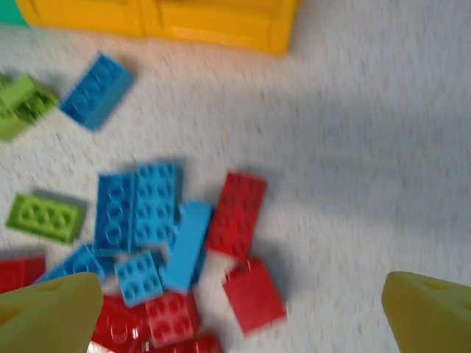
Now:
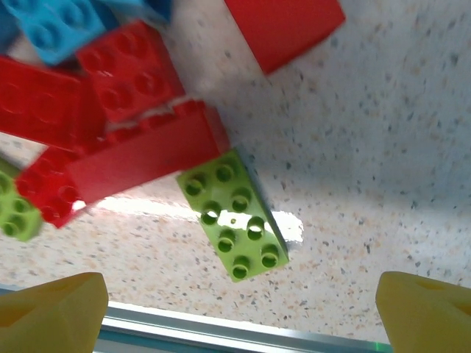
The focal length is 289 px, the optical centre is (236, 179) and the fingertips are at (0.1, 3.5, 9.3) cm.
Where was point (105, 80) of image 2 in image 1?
[158, 322]
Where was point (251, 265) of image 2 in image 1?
out of view
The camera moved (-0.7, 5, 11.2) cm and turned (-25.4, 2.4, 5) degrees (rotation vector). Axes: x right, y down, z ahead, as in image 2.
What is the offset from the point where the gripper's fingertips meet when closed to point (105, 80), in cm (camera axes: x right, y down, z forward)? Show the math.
In image 1: (158, 322)
Lens distortion: small
Corrected for the turn = (158, 322) rotated by (25.4, -2.4, -5) degrees = (160, 190)
Parallax in y = 190 - 80 = 110 px
Pixels from centre = 190 - 179 = 11 px
Depth = (focal length × move down - pixels from centre × move ahead) / parallax = (289 × 5 - 11 × 11.2) / 110 = (1445 - 123.2) / 110 = 1321.8 / 110 = 12.0 cm
Right of the camera = (x - centre x) × depth / focal length = (105 - 236) × 12.0 / 289 = -5.4 cm
Down from the camera = (y - centre y) × depth / focal length = (80 - 179) × 12.0 / 289 = -4.1 cm
From the fingertips = (right, down, depth) - fingertips = (-5.4, -4.1, 12.0) - (0.1, 3.5, 9.3) = (-5.5, -7.6, 2.7) cm
Would closing now pinch that exact spot? no
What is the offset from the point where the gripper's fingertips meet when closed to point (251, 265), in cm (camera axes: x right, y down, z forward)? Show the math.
In image 1: out of view, so can't triangulate
Depth by eye ≈ 14.5 cm
Right of the camera = (x - centre x) × depth / focal length = (251 - 236) × 14.5 / 289 = 0.8 cm
Down from the camera = (y - centre y) × depth / focal length = (265 - 179) × 14.5 / 289 = 4.3 cm
From the fingertips = (right, down, depth) - fingertips = (0.8, 4.3, 14.5) - (0.1, 3.5, 9.3) = (0.7, 0.8, 5.2) cm
Would closing now pinch that exact spot? no
